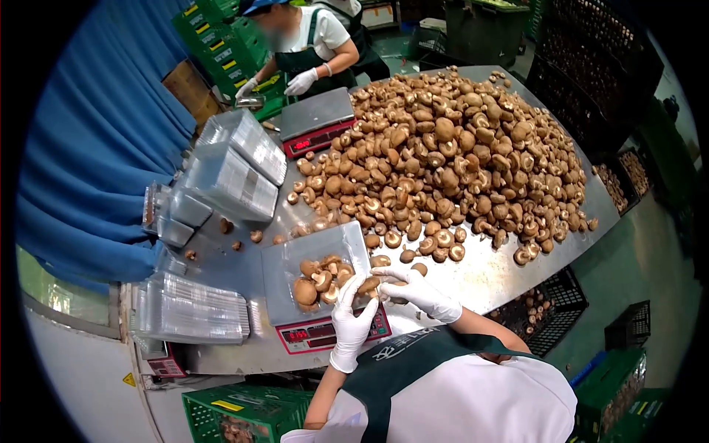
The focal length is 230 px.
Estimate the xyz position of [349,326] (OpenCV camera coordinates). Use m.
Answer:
(-0.021, 0.167, 0.356)

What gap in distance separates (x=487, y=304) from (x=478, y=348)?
28.9 centimetres

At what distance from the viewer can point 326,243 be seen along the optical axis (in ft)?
1.791

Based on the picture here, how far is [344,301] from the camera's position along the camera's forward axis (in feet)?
1.221

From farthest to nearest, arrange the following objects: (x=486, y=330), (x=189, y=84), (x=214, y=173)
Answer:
1. (x=189, y=84)
2. (x=214, y=173)
3. (x=486, y=330)

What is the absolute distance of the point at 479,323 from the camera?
35.2 cm

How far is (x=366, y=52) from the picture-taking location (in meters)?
1.295

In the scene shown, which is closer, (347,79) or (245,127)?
(245,127)

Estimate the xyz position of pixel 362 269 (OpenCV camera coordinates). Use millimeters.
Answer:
(0, 102, 533)

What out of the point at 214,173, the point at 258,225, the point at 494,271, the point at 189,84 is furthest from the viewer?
the point at 189,84

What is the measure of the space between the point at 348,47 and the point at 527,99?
0.927m

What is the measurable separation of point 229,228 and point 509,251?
991 millimetres

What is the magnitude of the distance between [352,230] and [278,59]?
903 mm

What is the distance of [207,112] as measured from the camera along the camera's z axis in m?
1.303

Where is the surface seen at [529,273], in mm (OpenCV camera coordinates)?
(503, 140, 540)

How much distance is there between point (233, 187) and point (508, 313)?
4.181 feet

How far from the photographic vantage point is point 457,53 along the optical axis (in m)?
2.046

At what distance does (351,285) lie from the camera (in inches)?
15.02

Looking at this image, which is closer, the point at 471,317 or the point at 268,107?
the point at 471,317

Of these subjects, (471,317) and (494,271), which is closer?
(471,317)

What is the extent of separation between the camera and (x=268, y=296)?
1.761 feet

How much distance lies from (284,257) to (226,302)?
0.831 feet

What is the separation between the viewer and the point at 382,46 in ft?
7.993
